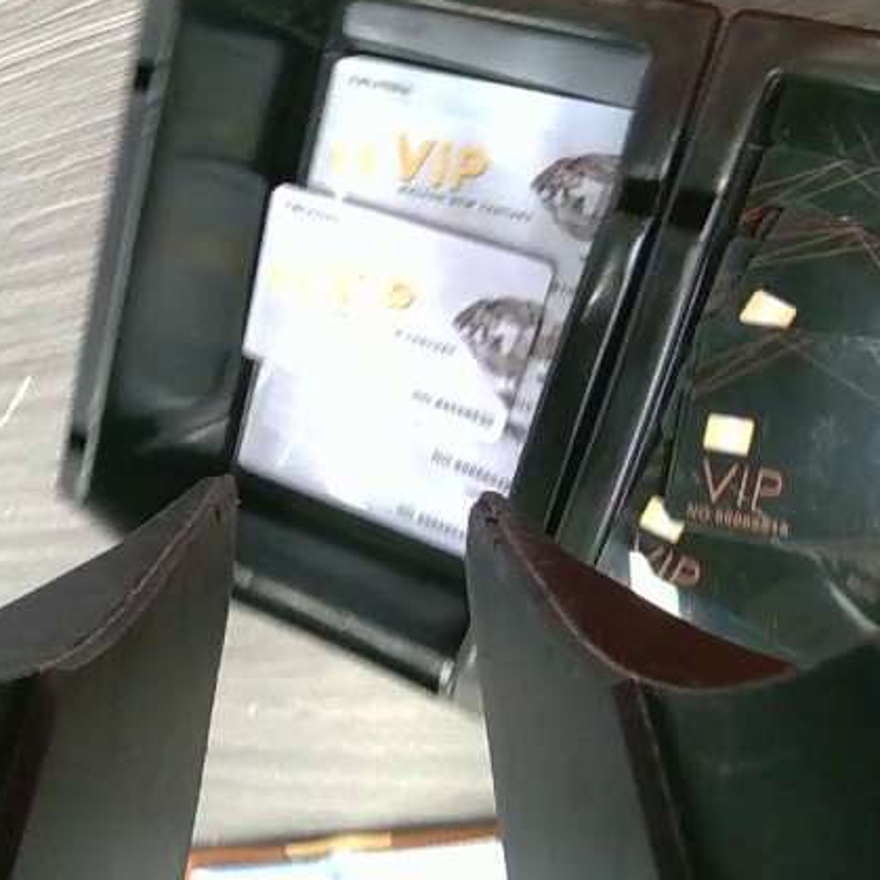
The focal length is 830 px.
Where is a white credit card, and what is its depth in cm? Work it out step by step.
Pixel: (381, 305)
Endpoints: (258, 274), (528, 354)
Size in pixels = √((528 − 258)² + (354 − 274)²) = 282 px
Real size ≈ 8.6 cm
Distance = focal length × real size ÷ size in pixels = 830 × 8.6 ÷ 282 = 25.3 cm
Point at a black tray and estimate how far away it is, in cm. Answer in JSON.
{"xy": [244, 9], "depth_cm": 20.2}
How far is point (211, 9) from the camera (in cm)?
19.4
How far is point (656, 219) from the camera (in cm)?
15.2
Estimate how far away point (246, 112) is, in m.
0.220
